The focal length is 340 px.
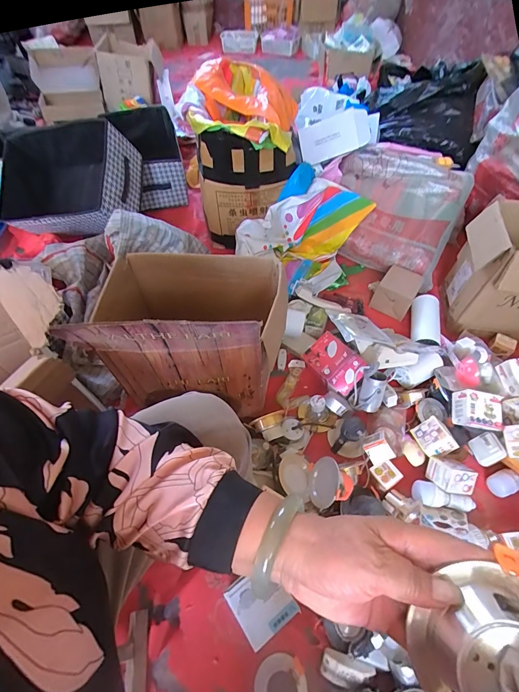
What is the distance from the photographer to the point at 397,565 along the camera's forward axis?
0.215 meters

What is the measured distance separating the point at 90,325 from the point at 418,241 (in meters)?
0.966

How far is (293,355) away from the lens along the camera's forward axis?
968mm

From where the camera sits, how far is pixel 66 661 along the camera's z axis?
204 millimetres

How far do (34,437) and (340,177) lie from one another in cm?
126.5

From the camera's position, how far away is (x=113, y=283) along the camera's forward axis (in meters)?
0.679

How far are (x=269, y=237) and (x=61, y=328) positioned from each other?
0.822 metres

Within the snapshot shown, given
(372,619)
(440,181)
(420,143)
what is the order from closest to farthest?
(372,619)
(440,181)
(420,143)

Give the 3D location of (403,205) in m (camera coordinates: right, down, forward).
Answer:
(0.463, -0.451, 1.093)

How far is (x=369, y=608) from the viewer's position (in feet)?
0.771

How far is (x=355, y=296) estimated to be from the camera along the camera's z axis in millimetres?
1130

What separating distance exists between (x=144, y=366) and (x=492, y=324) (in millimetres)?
957

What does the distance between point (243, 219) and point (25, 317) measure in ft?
2.496

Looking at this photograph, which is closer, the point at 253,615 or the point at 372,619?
the point at 372,619

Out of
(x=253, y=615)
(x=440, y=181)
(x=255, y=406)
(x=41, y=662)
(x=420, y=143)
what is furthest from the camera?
(x=420, y=143)

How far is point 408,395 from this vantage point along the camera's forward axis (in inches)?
33.63

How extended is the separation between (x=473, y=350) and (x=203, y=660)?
2.953 ft

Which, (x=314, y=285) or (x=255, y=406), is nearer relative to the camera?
(x=255, y=406)

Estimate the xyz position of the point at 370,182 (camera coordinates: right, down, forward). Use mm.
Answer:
(370, -545, 1134)

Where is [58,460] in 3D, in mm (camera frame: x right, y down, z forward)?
(-140, 80, 236)

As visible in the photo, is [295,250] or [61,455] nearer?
[61,455]

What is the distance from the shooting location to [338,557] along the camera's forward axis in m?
0.217

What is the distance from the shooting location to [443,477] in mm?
727
